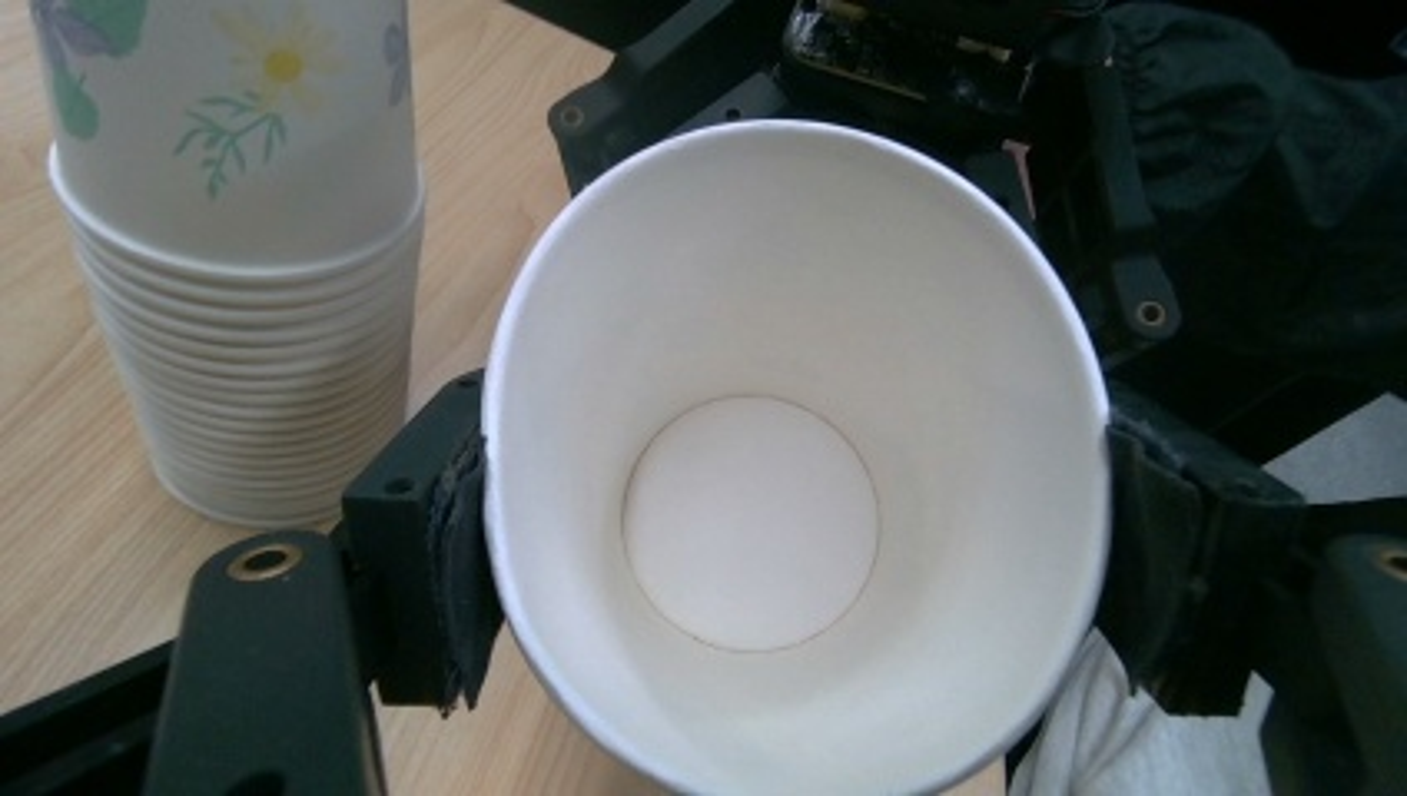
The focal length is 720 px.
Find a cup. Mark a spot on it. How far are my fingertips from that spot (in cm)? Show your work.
Where the fingertips would meet: at (768, 439), depth ≈ 11.2 cm
Cup: at (748, 412), depth ≈ 13.5 cm
Ahead = object depth - fingertip depth = 13.5 - 11.2 = 2.3 cm
Right of the fingertips ≈ -0.2 cm
Down from the fingertips ≈ -0.4 cm
Straight-line distance = sqrt(ahead^2 + right^2 + down^2) = sqrt(2.3^2 + (-0.2)^2 + (-0.4)^2) = 2.3 cm
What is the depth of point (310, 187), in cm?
13.7
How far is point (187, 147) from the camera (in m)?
0.125
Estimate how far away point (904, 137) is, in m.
0.147
